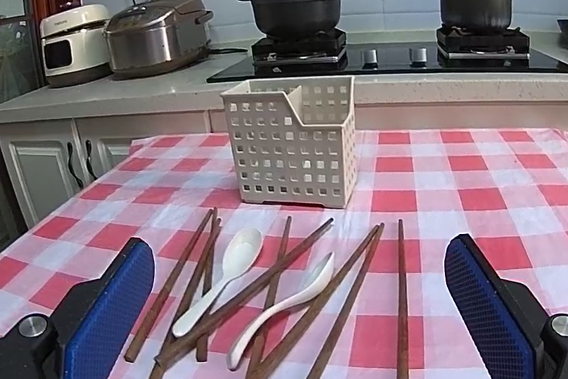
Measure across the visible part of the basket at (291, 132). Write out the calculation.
Real size ≈ 16.0 cm
Opposite edges: (288, 80), (291, 203)
Size in the image = √((291 − 288)² + (203 − 80)²) = 123 px
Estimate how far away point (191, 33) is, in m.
1.13
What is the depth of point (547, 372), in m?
0.06
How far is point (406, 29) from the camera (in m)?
1.24
